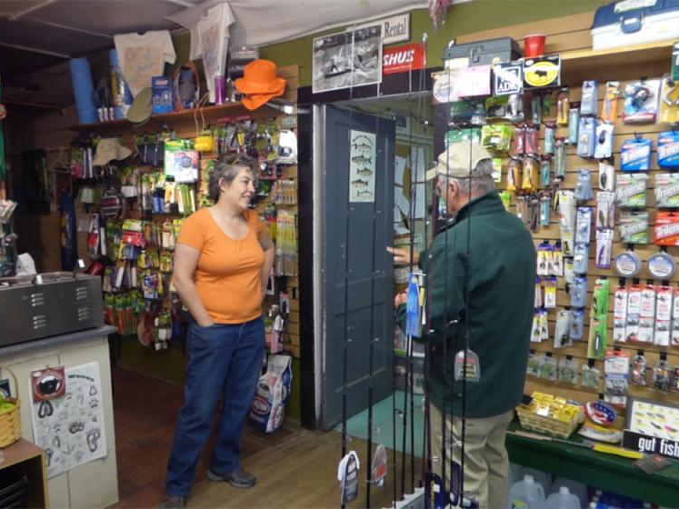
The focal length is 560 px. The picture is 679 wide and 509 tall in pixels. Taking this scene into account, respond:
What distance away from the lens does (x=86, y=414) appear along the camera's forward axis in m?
2.61

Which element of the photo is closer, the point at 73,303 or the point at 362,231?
the point at 73,303

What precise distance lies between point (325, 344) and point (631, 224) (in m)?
1.99

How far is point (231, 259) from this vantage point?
8.79 ft

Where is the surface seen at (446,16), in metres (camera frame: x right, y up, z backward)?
(0.58, 1.28, -3.02)

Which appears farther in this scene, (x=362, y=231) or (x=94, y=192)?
(x=94, y=192)

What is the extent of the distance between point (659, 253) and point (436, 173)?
3.88 ft

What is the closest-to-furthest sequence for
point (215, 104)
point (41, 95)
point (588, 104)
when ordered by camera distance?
point (588, 104) < point (215, 104) < point (41, 95)

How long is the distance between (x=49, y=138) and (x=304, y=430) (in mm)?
4082

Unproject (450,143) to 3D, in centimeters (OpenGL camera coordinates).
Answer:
(56, 56, -285)

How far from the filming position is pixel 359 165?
12.7 feet

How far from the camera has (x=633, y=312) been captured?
2.57 metres

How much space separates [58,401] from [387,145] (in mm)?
2675

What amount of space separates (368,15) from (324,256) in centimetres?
149

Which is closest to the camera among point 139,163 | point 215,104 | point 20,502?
point 20,502

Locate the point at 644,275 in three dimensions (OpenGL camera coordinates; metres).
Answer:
(1.39, -0.10, -2.57)

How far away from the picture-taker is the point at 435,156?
10.1 feet

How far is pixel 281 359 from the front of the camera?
12.3 feet

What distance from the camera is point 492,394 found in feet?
6.54

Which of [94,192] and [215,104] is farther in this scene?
[94,192]

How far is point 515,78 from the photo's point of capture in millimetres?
2537

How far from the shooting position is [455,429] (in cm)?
206

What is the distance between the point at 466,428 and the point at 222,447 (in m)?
1.50
